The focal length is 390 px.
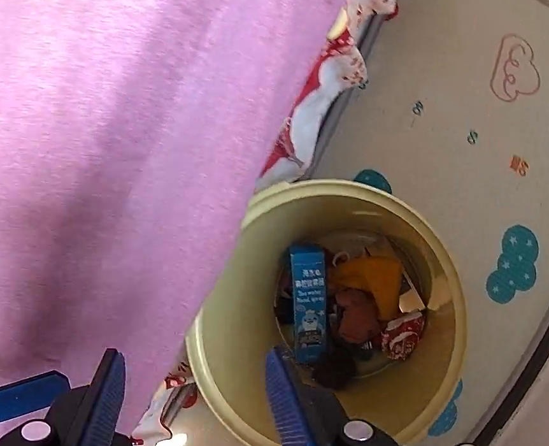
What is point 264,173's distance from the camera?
0.44 metres

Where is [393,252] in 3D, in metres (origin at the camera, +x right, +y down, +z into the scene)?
(0.177, 0.040, 0.556)

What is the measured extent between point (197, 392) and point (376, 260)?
1.331 ft

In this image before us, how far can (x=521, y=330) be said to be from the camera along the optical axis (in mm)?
524

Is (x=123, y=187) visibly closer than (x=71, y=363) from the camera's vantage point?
Yes

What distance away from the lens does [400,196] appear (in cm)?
60.6

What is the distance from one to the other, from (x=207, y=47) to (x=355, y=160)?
447 mm

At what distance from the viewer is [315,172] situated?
648mm

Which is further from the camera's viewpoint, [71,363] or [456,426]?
[456,426]

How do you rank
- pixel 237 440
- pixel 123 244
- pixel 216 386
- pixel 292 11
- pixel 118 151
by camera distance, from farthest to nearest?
pixel 237 440, pixel 216 386, pixel 292 11, pixel 123 244, pixel 118 151

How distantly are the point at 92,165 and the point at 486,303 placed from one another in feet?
1.93

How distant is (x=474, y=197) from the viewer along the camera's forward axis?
22.36 inches

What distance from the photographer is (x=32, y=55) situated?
163 millimetres

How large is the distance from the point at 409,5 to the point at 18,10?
0.66 meters

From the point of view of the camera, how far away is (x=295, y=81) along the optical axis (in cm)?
32.2

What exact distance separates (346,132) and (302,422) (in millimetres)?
598

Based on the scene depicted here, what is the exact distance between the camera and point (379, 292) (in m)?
0.52

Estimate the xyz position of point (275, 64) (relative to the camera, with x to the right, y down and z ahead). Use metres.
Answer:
(0.005, -0.118, 0.276)

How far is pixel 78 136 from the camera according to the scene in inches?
6.84

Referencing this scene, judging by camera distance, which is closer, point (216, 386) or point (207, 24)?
point (207, 24)

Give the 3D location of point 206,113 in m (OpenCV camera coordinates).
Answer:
(-0.043, -0.074, 0.253)

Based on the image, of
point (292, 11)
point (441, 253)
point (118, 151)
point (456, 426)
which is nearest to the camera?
point (118, 151)

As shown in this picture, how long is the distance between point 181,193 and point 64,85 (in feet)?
0.41
